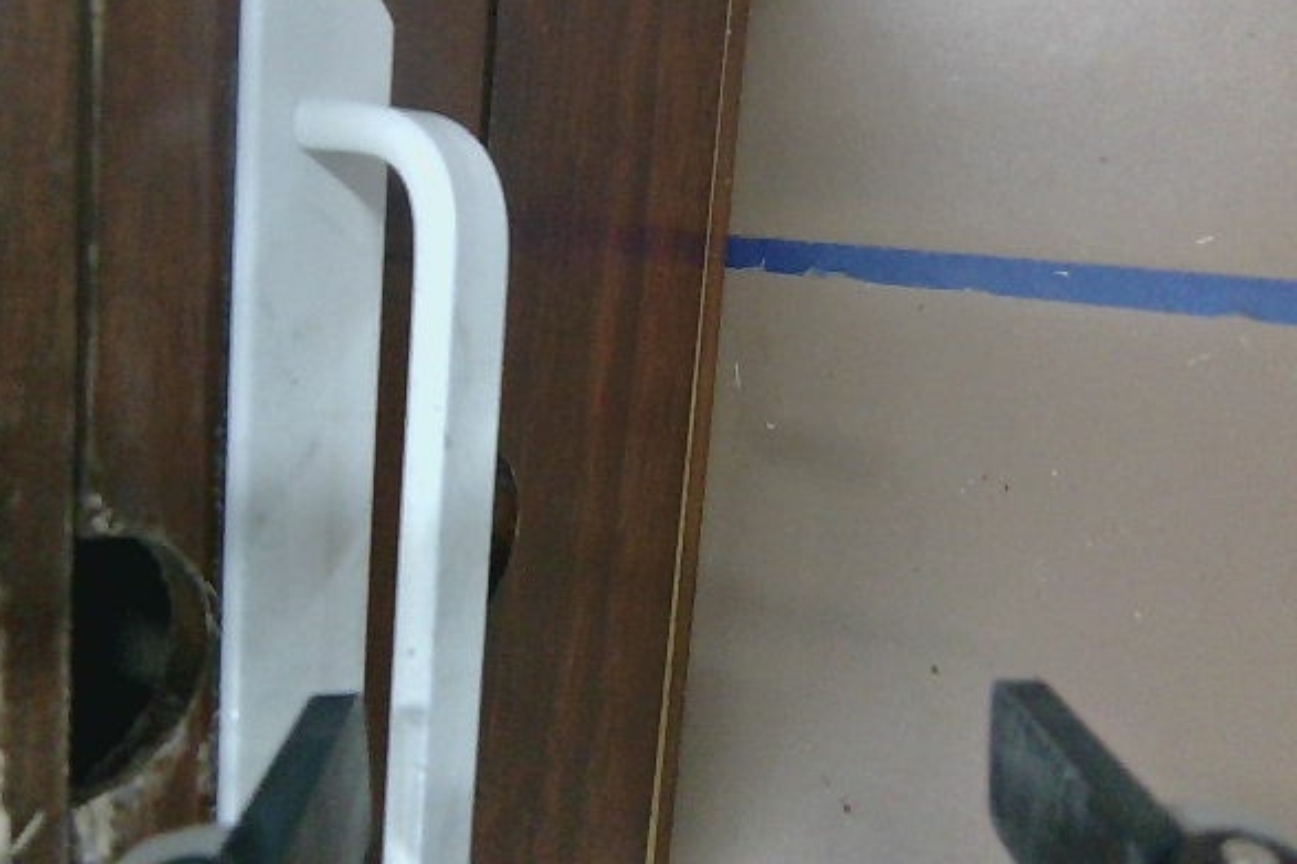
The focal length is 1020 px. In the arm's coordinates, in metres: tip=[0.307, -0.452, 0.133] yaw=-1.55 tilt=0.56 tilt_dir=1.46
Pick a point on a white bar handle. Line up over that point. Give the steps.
White bar handle: pixel (447, 420)
Where the gripper would land: (908, 540)
Offset right in the image ≈ -0.017 m
Offset up in the image ≈ 0.048 m
Image right, in the arm's axes = (cos(yaw), sin(yaw)) = (cos(-1.55), sin(-1.55)) = (0.021, -1.000)
Image up, in the arm's axes = (-sin(yaw), cos(yaw)) = (1.000, 0.021)
Move = offset right × image right + offset up × image up = -0.017 × (0.021, -1.000) + 0.048 × (1.000, 0.021) = (0.048, 0.018) m
Target = tip + move = (0.307, -0.452) + (0.048, 0.018) = (0.355, -0.434) m
Length of the move = √(0.048² + 0.018²) = 0.051 m
Lined up before moving (within 0.02 m)? 0.051 ≥ 0.02, so no
